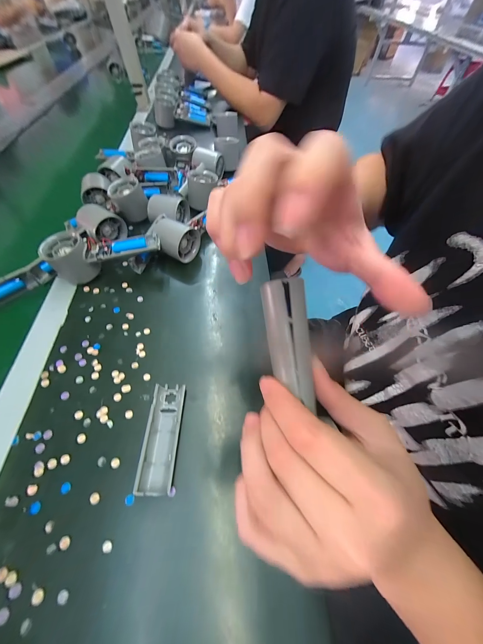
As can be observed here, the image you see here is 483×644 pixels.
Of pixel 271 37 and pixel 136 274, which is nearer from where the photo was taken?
pixel 136 274

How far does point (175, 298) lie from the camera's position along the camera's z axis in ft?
1.21

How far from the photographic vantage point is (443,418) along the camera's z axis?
0.20m

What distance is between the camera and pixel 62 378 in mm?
284

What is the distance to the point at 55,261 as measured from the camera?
31.7 centimetres

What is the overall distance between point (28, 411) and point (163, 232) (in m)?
0.29

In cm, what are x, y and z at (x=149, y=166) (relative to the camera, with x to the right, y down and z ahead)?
(-18.5, -31.2, 46.7)

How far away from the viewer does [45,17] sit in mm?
1525

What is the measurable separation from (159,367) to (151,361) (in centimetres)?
1.4

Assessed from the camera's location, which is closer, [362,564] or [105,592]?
[362,564]

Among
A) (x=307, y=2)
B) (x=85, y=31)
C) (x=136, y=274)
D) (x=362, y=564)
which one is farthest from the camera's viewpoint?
(x=85, y=31)

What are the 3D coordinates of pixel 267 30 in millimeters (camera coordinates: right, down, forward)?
(73, -816, 651)

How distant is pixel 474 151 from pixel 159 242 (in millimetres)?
361

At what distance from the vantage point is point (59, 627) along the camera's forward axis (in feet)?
0.58

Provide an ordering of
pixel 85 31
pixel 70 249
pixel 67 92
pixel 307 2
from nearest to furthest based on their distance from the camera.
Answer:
pixel 70 249 < pixel 307 2 < pixel 67 92 < pixel 85 31

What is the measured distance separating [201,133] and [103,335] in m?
0.72

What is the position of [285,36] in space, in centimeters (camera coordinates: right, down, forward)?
(12.9, -84.0, 68.4)

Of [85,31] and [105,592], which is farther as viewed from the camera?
[85,31]

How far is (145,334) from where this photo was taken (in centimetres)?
32.1

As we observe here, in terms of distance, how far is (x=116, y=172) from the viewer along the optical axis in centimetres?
45.8

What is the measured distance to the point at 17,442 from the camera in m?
0.24

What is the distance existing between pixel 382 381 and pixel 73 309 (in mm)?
431

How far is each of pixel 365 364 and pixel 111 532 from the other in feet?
1.05
